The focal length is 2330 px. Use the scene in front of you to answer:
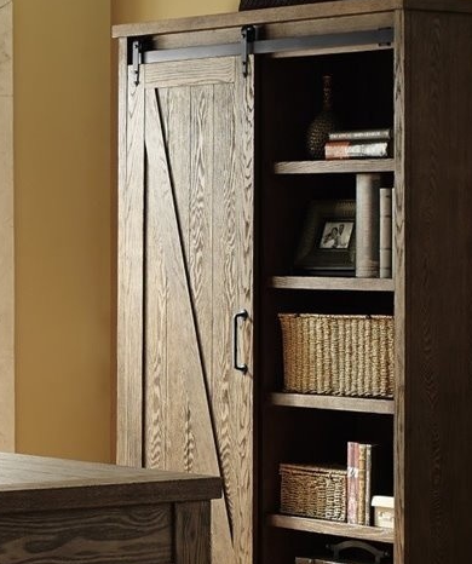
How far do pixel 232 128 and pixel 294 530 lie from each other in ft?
4.64

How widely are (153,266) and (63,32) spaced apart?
1.60 metres

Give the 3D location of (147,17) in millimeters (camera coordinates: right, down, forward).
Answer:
(-369, -1096, 9676)

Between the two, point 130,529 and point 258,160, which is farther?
point 258,160

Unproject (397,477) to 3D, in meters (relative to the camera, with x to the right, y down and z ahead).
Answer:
(0.50, 0.61, 7.24)

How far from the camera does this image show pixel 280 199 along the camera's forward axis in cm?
805

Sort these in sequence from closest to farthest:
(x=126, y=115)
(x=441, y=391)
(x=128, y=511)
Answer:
(x=128, y=511), (x=441, y=391), (x=126, y=115)

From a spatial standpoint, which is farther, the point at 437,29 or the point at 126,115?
the point at 126,115

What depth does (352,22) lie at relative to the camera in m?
7.49

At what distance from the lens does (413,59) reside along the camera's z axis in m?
7.27

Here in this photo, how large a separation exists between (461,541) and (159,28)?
2242mm

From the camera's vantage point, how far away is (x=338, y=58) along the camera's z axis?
8.35m

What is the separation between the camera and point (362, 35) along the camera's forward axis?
7459 millimetres

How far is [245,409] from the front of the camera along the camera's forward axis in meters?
8.00

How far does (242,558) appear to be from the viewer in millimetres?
8012

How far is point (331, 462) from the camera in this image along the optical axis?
8.21m

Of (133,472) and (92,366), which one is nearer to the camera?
(133,472)

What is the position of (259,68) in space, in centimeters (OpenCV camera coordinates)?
(8, -73, 795)

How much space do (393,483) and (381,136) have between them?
44.0 inches

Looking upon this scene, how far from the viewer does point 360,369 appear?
7.57 metres

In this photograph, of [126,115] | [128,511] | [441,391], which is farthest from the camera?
[126,115]

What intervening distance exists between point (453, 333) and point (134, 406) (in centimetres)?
163

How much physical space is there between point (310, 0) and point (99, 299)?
236cm
